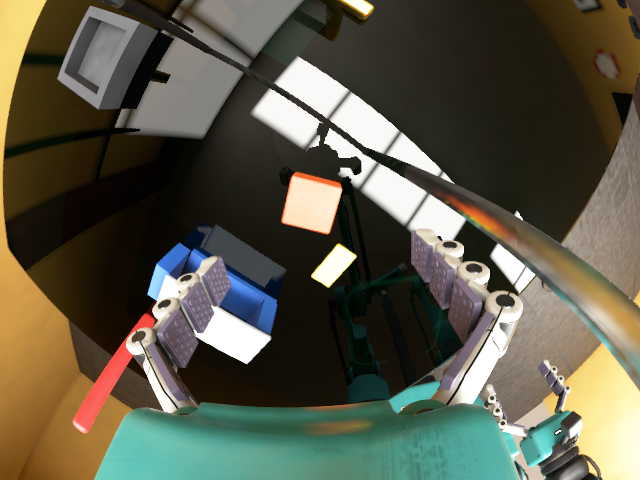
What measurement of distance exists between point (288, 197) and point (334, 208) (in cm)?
5.0

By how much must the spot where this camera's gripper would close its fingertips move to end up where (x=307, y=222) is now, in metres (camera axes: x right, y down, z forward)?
(-0.011, -0.031, 0.124)

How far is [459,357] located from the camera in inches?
2.24

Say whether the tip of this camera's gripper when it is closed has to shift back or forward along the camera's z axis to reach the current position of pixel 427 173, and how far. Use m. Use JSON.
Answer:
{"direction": "forward", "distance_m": 0.075}

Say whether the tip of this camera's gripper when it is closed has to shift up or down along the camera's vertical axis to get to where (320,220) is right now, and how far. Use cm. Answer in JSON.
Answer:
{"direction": "up", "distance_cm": 3.3}

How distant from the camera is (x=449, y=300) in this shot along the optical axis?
10.3 cm

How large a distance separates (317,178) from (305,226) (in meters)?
0.06

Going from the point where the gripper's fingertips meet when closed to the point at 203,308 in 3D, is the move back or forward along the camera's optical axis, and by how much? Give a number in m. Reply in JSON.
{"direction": "back", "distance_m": 0.030}

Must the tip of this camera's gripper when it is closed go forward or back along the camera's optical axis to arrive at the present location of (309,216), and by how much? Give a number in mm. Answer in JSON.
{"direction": "forward", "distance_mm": 121}

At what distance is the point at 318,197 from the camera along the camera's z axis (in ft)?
0.86

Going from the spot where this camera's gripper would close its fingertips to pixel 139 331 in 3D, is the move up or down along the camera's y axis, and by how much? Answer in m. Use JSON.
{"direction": "down", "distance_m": 0.027}

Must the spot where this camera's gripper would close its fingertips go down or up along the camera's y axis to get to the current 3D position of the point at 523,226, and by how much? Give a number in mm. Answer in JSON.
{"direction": "up", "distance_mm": 19}

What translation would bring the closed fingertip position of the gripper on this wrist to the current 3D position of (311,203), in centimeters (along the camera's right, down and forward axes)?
(-0.7, -5.1, 11.5)

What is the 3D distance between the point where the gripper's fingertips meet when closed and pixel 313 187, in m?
0.13

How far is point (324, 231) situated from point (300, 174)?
0.225 ft

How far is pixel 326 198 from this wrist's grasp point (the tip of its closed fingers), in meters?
0.13

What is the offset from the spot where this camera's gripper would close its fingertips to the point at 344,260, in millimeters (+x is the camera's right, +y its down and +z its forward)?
(34, 15, 173)

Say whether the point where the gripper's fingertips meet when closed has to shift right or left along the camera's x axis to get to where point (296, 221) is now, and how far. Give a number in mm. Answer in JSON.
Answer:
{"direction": "left", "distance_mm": 23}

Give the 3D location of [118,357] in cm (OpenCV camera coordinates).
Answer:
(-32.0, 18.6, 27.5)

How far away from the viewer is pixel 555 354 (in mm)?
1723
